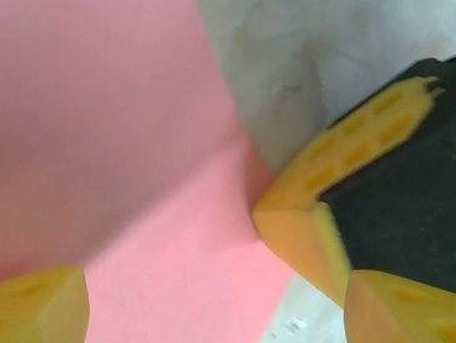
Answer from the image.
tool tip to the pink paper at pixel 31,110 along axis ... 1 inch
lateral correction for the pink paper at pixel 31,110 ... left
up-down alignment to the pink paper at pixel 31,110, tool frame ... up: 1 inch
